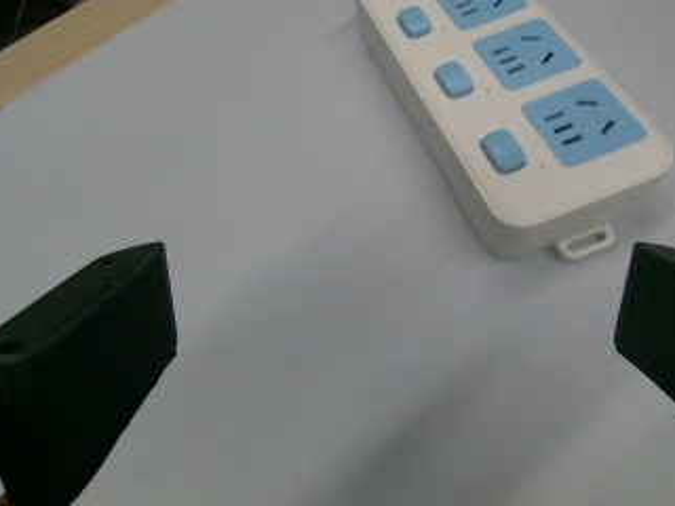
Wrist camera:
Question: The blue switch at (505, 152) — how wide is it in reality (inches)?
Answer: 0.5

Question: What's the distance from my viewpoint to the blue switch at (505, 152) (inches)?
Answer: 6.7

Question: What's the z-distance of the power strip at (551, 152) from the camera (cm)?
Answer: 17.1

